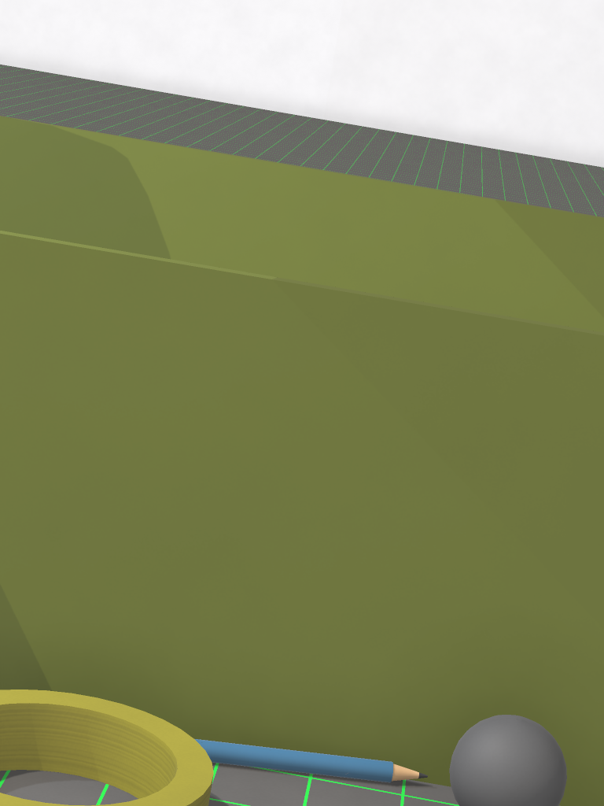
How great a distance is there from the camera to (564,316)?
105.1 centimetres

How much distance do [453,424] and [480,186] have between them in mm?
2290

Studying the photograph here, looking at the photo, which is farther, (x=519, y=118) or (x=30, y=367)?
(x=519, y=118)

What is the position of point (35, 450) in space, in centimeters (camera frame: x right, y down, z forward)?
(-9.3, 1.7, 67.4)

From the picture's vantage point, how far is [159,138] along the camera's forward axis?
2835mm

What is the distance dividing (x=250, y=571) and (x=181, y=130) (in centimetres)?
239.0

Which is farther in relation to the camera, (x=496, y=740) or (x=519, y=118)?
(x=519, y=118)

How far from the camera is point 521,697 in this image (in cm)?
68.4

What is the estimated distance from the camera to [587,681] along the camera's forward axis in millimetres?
682

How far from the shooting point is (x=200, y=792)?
59.6 cm

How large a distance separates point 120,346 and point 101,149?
1.313 feet

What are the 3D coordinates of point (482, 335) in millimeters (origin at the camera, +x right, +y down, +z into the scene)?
(61, -23, 658)

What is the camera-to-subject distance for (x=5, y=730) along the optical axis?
0.642m

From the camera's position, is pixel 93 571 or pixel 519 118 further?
pixel 519 118

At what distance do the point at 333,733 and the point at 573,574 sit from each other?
0.337 ft

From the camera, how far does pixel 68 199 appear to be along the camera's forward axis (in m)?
1.051

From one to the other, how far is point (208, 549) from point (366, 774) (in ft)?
0.319

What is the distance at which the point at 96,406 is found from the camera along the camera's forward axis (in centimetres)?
67.0

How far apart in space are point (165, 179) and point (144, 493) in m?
0.401

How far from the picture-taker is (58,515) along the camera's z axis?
679mm

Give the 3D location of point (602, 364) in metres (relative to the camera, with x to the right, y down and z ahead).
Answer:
(0.102, -0.013, 0.658)
